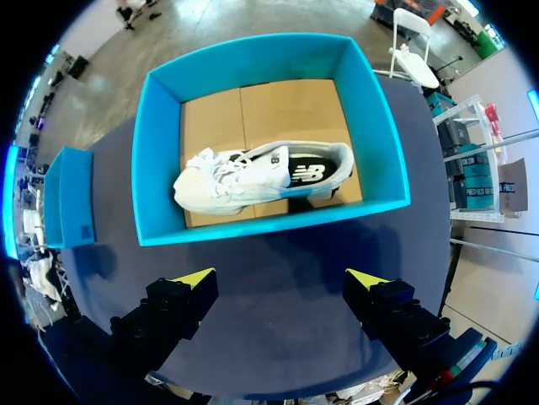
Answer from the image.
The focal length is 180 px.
- Does the width of the white shoe located at (220, 183) exceed 0.03 m? Format: JSON
- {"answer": true}
- Out of the black insole and the tongue, which one is the farther away? Format: JSON
- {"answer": "black insole"}
